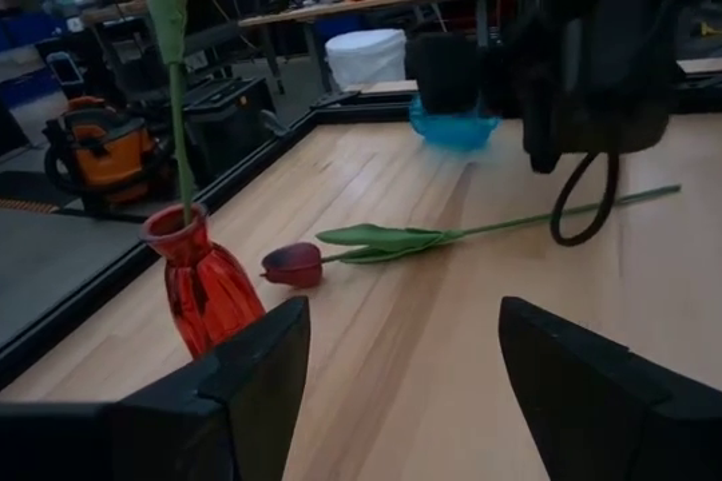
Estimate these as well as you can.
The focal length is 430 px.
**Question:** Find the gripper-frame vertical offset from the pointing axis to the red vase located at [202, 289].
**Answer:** 5.1 centimetres down

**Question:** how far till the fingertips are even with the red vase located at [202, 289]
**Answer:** 12.1 centimetres

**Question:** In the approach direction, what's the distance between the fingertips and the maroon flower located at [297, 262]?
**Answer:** 20.0 centimetres

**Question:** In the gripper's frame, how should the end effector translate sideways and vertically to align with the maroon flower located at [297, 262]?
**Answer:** 6.6 centimetres left, then 6.7 centimetres down

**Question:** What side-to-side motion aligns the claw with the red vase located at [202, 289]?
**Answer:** 10.5 centimetres left

